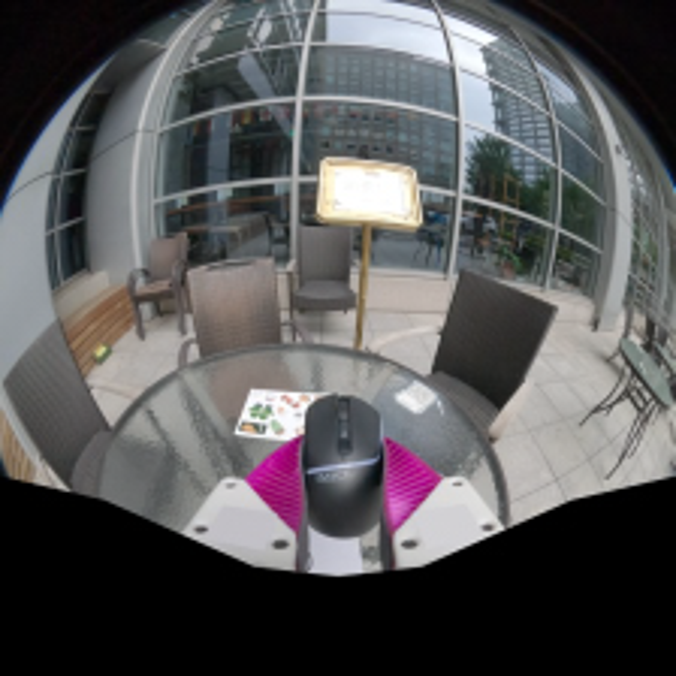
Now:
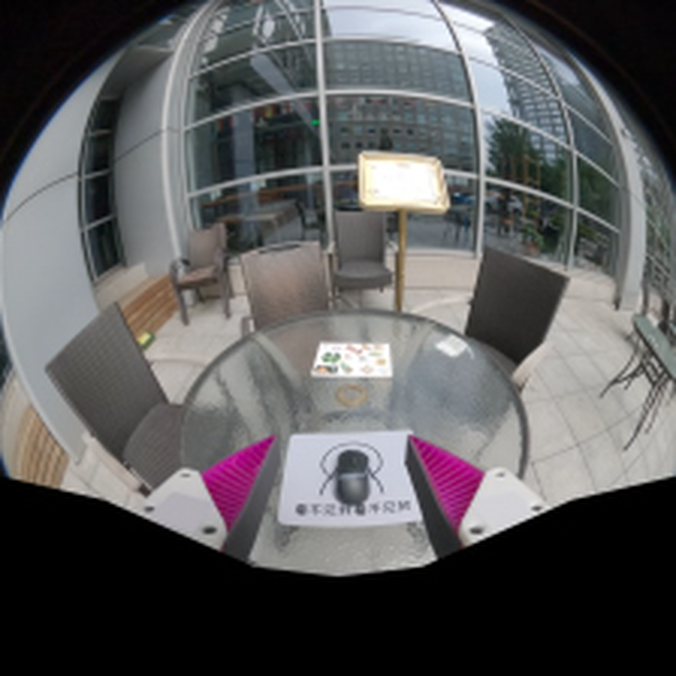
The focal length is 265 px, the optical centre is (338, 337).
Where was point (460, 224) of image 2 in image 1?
[432, 244]
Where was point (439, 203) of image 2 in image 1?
[410, 219]
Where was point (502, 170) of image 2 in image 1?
[480, 189]
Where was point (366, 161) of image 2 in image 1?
[329, 167]
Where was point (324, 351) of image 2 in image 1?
[254, 402]
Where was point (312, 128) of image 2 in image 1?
[290, 138]
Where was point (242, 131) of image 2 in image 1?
[219, 136]
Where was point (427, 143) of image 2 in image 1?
[405, 161]
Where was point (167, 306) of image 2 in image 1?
[125, 318]
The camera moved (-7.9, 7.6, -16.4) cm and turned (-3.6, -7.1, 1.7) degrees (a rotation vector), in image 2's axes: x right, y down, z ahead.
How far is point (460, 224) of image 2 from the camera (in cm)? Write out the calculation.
In image 1: (432, 244)
Lens distortion: too large to triangulate
Estimated depth: about 283.6 cm
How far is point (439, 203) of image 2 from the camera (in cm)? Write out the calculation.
In image 1: (410, 219)
Lens distortion: too large to triangulate
Estimated depth: about 107.2 cm
